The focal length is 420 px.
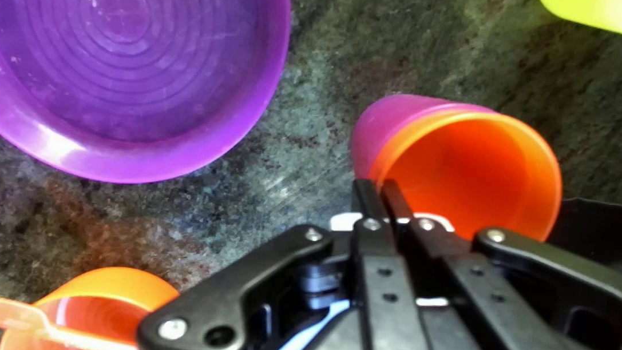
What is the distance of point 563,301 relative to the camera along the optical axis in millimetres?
106

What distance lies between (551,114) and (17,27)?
0.316 metres

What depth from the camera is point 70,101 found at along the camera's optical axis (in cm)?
24.1

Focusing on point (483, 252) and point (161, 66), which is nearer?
point (483, 252)

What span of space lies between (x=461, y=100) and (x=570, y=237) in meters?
0.120

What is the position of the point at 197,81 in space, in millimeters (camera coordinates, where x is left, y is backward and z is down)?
(66, -240, -54)

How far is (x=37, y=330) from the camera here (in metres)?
0.244

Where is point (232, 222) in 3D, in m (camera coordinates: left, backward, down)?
(0.053, -0.278, 0.031)

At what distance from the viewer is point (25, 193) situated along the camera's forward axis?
0.860ft

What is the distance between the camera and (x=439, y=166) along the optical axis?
0.795ft

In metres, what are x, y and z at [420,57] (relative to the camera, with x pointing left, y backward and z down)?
(-0.064, -0.246, -0.069)

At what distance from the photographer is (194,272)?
0.290 meters

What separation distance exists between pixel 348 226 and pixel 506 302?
0.192ft

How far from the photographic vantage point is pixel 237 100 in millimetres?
242

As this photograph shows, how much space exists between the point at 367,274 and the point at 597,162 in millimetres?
251

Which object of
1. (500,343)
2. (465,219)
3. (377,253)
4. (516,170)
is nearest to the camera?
(500,343)

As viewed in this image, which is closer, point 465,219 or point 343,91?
point 465,219

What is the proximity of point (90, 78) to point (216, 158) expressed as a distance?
0.087 metres

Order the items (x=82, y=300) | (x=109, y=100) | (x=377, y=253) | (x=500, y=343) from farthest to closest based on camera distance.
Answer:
(x=82, y=300)
(x=109, y=100)
(x=377, y=253)
(x=500, y=343)

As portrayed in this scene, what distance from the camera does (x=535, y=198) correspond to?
184 mm

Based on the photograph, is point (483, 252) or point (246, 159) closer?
point (483, 252)

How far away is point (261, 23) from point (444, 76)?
4.39 inches

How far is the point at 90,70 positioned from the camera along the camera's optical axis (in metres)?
0.234
